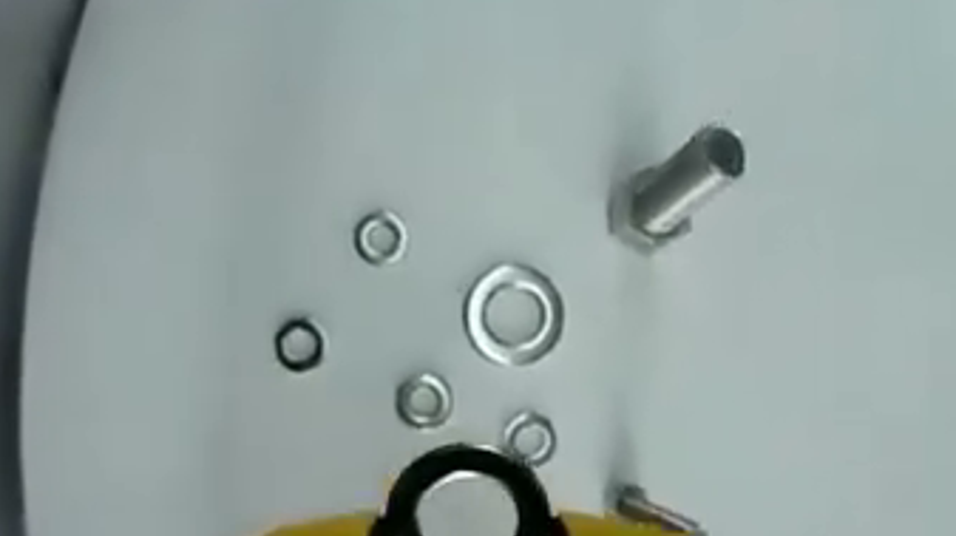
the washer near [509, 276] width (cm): 3.6
